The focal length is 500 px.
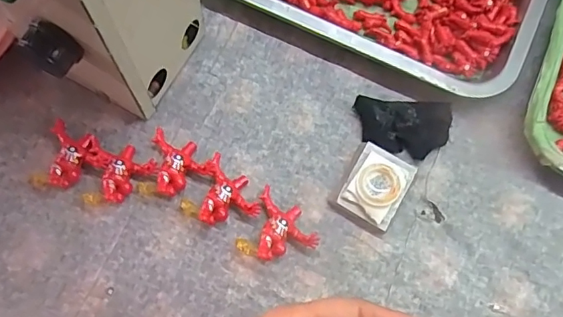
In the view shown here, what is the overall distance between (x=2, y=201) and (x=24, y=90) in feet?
0.271

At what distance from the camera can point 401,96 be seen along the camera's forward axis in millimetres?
368

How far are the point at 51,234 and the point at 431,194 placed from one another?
0.843 ft

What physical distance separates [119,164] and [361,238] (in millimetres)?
169

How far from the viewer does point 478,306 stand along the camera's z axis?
1.060ft

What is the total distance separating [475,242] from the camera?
33.6cm

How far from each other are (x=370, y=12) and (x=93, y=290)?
0.279 meters

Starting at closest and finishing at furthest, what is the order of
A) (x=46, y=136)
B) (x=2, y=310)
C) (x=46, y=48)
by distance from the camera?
(x=46, y=48), (x=2, y=310), (x=46, y=136)

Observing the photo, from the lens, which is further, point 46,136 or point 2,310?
point 46,136

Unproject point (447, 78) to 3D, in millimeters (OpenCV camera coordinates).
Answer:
(116, -56, 353)

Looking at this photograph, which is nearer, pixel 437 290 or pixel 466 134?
pixel 437 290

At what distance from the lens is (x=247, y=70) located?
0.370 metres

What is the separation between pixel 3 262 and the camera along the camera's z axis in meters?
0.319

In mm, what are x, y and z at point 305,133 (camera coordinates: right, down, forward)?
(17, -18, 358)

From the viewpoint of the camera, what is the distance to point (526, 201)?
346mm

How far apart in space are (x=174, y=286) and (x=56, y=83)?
16.9 cm

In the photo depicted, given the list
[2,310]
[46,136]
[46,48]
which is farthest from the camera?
[46,136]

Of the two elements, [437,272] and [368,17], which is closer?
[437,272]

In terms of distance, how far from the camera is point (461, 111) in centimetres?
36.6

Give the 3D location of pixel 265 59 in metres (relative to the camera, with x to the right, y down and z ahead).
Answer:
(-0.012, -0.074, 0.373)

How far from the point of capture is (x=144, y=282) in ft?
1.044

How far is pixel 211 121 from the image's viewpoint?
35.7 cm

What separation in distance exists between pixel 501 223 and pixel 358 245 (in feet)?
0.323
